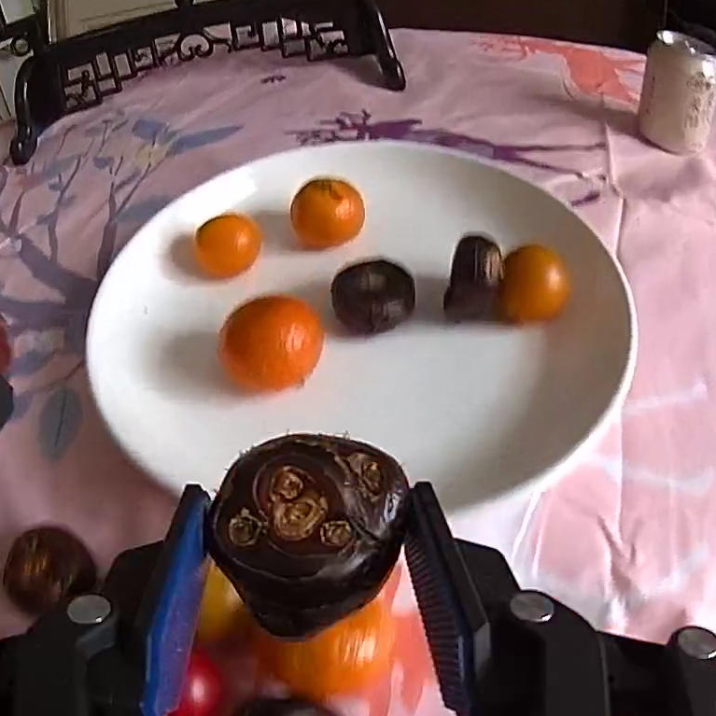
Query: Drag the white plate at column 484, row 408 horizontally toward the nearest side edge of the frame. Which of its sides is at the front, left or right?
a. right b. left
Result: a.
Query: After flipping this image so left swaps with right, is the white plate at column 484, row 408 on the right or left?
a. right b. left
Result: b.
